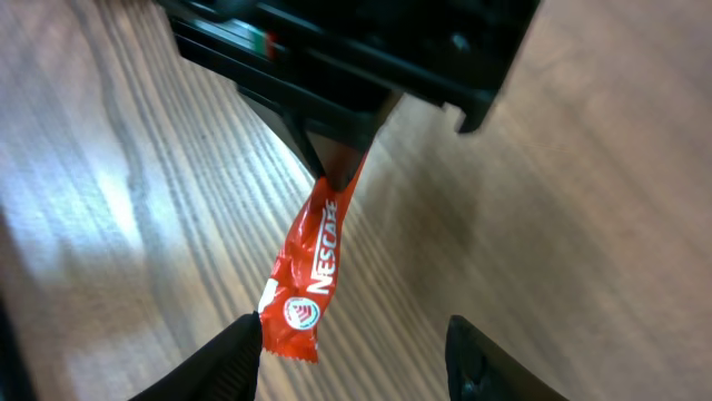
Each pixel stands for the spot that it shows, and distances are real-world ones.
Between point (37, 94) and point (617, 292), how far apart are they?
44.7 centimetres

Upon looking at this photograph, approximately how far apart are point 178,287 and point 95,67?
19.3 centimetres

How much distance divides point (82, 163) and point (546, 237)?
0.336 m

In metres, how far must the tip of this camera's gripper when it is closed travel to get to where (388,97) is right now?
0.065

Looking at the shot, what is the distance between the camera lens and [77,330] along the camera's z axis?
0.752ft

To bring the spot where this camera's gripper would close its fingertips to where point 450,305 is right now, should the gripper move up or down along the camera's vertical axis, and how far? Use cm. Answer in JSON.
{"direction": "down", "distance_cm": 3.4}

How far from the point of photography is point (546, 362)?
0.225 metres

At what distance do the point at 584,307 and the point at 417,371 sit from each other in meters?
0.118

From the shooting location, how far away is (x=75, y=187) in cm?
25.6

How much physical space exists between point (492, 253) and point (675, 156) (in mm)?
162

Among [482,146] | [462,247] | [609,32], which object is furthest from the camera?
[609,32]

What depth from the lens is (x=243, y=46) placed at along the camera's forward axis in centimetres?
9.8

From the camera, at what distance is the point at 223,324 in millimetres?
230

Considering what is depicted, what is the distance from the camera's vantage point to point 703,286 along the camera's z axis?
0.238m

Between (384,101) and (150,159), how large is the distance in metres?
0.225

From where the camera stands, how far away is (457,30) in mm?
90

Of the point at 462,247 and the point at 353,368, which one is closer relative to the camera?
the point at 353,368

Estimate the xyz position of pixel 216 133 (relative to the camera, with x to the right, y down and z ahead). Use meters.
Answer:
(-0.101, -0.050, 0.269)

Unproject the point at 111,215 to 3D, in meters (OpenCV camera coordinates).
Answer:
(-0.168, 0.011, 0.250)

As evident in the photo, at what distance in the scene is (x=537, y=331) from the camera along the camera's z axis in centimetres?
23.0

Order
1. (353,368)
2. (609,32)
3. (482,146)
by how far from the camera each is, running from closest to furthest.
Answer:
(353,368) → (482,146) → (609,32)

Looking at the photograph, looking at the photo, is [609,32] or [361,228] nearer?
[361,228]

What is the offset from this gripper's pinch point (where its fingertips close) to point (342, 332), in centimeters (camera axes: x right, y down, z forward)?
(-0.6, 5.0, 13.5)

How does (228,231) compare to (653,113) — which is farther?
(653,113)

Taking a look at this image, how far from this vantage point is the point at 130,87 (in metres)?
0.279

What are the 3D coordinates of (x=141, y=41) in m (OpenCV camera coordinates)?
(-0.172, -0.129, 0.292)

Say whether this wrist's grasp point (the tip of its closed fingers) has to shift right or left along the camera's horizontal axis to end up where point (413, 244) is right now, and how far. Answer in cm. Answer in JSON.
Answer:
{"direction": "right", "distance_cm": 4.2}
